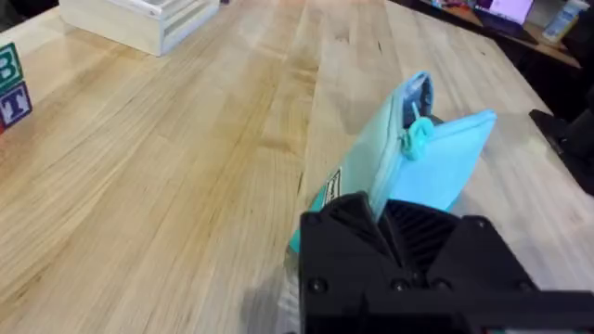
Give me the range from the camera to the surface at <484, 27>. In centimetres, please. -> Depth: 148.5 cm.
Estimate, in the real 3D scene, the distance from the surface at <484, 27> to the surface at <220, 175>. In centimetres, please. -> About 162.9 cm.
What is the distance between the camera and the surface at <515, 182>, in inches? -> Its depth is about 16.5 in.
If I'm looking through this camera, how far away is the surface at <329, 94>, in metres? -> The surface at <329, 94> sits about 0.426 m away.
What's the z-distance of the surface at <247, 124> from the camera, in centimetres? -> Maybe 34.0 cm.
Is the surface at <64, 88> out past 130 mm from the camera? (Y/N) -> Y
